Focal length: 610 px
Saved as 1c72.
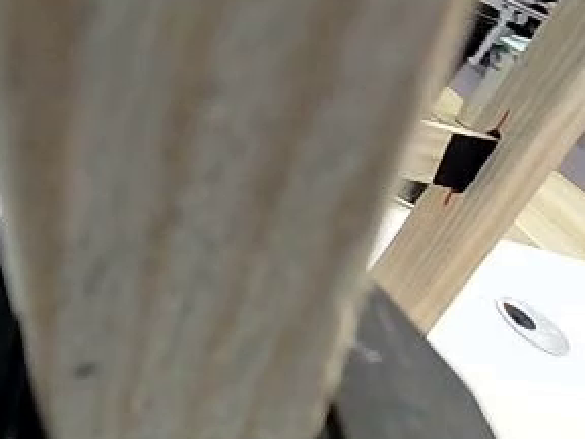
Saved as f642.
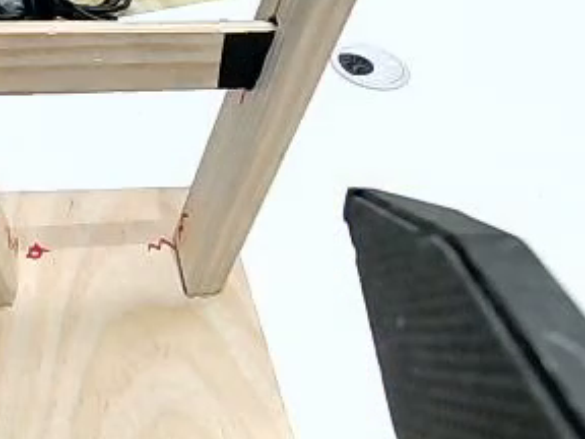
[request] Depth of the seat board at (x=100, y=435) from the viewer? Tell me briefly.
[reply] About 244 millimeters from the camera.
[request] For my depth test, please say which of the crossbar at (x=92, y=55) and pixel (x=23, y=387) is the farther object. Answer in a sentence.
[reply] I'd go with pixel (x=23, y=387).
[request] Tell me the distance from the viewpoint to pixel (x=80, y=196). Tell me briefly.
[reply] Depth: 326 millimeters.
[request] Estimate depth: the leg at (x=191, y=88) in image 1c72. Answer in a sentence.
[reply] I'd estimate 41 millimeters.
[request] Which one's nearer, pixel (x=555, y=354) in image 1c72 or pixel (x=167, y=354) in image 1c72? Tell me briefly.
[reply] pixel (x=167, y=354) in image 1c72
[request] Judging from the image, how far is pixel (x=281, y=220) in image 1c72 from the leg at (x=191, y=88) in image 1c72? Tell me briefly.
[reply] Best guess: 13 millimeters.
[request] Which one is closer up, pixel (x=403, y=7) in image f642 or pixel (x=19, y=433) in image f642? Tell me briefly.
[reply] pixel (x=19, y=433) in image f642
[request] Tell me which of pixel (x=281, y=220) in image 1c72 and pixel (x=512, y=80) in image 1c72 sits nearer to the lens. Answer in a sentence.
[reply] The closer one is pixel (x=281, y=220) in image 1c72.
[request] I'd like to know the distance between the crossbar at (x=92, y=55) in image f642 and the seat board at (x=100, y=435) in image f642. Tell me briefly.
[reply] About 151 millimeters apart.
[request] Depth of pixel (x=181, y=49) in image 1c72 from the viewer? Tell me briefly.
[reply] Roughly 40 millimeters from the viewpoint.
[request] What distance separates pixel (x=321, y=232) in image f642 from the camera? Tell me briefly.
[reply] Close to 356 millimeters.
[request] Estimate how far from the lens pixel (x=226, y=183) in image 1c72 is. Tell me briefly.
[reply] Somewhere near 46 millimeters.
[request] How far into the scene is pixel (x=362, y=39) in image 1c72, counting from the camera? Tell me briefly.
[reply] About 42 millimeters from the camera.
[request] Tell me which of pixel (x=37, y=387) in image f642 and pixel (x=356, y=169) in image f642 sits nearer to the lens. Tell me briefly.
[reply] pixel (x=37, y=387) in image f642
